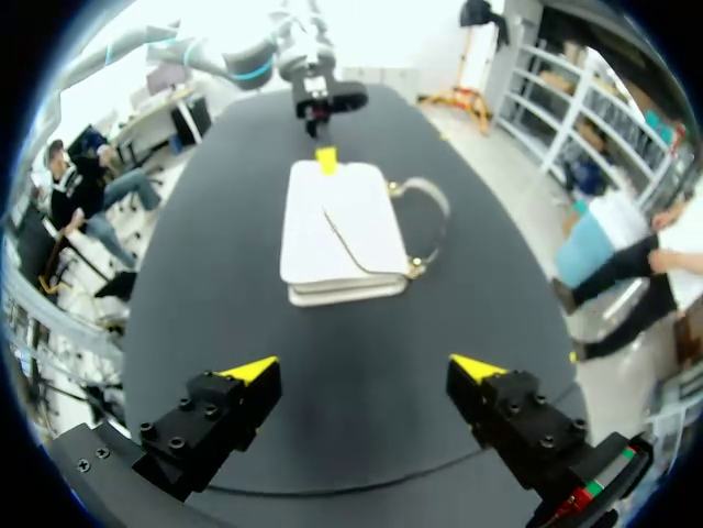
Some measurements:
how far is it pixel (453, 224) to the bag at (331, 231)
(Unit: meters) 0.205 m
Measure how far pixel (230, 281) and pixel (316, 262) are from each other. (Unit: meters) 0.138 m
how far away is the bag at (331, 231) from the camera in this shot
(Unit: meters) 0.253 m
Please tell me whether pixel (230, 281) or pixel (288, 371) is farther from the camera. Pixel (230, 281)
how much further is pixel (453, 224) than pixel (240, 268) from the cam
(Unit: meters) 0.064 m
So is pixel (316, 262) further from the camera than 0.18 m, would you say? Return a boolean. True
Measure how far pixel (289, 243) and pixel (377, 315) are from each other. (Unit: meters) 0.127 m
